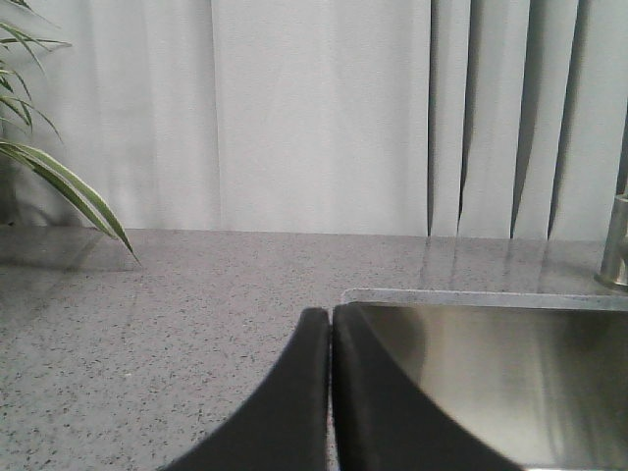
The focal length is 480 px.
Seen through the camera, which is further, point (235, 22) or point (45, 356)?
point (235, 22)

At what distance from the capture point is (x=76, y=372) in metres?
0.336

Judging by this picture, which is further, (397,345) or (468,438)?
(397,345)

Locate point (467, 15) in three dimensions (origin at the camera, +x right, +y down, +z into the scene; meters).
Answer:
(0.187, -0.220, 0.543)

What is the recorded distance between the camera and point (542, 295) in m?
0.471

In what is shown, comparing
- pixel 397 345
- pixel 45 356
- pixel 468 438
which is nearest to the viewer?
pixel 468 438

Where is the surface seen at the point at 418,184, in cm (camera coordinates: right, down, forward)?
(14.6, -3.5, 59.5)

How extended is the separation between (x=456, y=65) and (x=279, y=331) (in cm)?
37.7

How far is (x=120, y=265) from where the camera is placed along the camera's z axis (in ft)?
1.688

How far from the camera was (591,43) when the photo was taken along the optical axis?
0.548 m

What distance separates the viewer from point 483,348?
0.470 m

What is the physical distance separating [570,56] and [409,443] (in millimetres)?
608

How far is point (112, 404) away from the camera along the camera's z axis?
30.4 cm

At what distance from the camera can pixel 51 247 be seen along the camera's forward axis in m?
0.565

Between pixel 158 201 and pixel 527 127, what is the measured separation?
46.4cm

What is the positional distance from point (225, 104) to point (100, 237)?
22.2cm

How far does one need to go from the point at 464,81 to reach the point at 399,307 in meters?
0.288

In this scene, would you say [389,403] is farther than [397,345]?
No

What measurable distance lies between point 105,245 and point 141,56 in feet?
0.749

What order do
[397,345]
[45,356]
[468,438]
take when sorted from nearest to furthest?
[468,438], [45,356], [397,345]

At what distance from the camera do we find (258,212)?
0.618 meters

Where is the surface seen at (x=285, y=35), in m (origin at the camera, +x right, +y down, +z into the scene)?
(-0.017, -0.206, 0.565)

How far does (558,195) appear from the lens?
59.4 centimetres
